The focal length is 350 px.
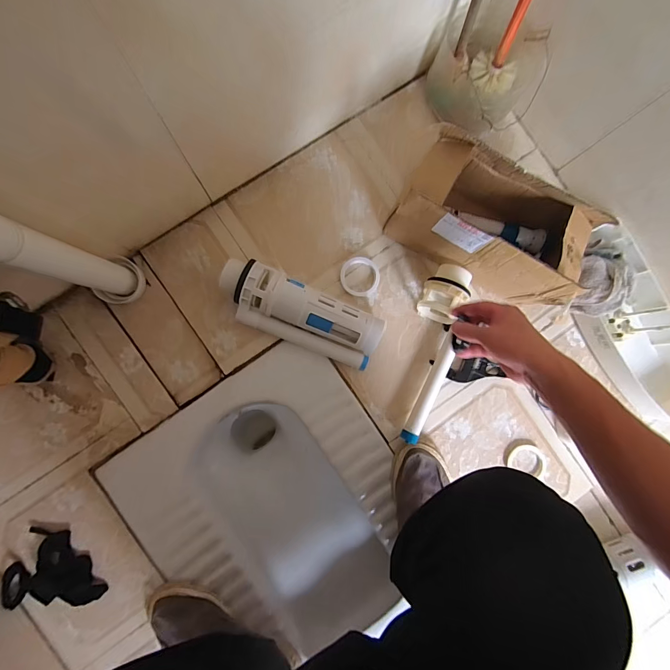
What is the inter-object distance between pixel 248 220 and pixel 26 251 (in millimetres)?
341

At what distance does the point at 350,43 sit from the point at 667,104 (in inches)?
17.66

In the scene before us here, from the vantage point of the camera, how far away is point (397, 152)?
0.67m

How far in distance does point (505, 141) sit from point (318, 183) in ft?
1.27

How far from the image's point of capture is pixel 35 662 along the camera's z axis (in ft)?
1.76

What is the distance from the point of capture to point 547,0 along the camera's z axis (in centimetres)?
53.9

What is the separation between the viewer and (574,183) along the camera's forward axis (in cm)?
68.2

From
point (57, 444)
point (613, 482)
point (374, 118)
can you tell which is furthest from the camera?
point (374, 118)

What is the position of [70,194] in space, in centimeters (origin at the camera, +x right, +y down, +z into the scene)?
(-33.9, -17.9, 45.2)

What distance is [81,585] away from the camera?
585mm

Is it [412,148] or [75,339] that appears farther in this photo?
[412,148]

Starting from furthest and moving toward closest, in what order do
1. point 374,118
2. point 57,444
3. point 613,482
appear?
point 374,118 > point 57,444 > point 613,482

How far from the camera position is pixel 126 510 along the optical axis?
60.5 centimetres

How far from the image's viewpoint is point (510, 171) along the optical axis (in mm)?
540

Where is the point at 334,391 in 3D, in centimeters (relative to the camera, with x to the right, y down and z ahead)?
(0.0, 10.3, 64.6)

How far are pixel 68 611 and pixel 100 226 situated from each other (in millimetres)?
625

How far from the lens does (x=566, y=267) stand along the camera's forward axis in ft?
1.80

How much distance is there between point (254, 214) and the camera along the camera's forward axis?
2.118ft

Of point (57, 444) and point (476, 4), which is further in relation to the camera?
point (57, 444)

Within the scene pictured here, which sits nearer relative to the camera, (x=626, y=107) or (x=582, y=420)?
(x=582, y=420)

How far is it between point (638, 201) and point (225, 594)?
980mm

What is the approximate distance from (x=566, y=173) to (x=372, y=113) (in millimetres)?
391

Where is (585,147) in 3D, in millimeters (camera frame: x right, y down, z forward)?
(444, -332, 625)
